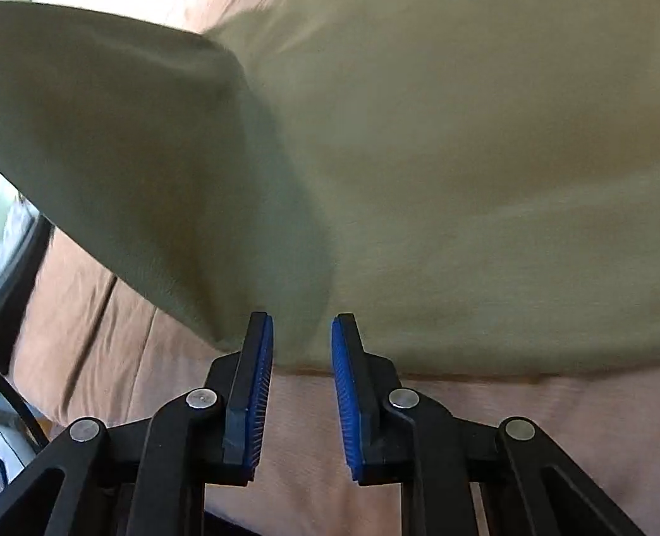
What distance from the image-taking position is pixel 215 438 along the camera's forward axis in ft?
0.232

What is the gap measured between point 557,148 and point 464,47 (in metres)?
0.100

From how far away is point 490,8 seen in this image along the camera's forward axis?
21.3 cm

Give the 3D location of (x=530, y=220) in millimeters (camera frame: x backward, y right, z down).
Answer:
(-162, 91, -19)

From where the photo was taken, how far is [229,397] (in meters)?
0.079

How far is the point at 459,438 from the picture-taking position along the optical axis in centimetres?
6.7

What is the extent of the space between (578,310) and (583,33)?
16.5cm

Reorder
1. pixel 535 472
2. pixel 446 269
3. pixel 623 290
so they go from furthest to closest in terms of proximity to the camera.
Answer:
pixel 446 269, pixel 623 290, pixel 535 472

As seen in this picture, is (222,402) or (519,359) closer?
(222,402)

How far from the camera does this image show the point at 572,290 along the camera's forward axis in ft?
0.461

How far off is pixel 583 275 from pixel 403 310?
0.083 metres

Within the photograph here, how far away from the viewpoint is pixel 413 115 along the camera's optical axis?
21.3 cm

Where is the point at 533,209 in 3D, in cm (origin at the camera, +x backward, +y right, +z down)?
(-16.2, 9.3, -2.4)

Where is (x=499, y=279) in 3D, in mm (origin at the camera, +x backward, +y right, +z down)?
(-161, 73, 6)

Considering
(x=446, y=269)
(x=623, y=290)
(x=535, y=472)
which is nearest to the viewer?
(x=535, y=472)

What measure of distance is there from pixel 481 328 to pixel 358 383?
9.1 centimetres

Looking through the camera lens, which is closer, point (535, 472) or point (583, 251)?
point (535, 472)

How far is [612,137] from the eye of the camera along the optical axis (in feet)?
0.477

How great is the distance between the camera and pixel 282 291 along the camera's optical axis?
0.731 feet

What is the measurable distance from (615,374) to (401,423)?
108mm

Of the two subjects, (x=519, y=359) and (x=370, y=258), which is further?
(x=370, y=258)

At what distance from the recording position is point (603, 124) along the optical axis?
0.149 metres

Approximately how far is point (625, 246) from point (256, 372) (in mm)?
148
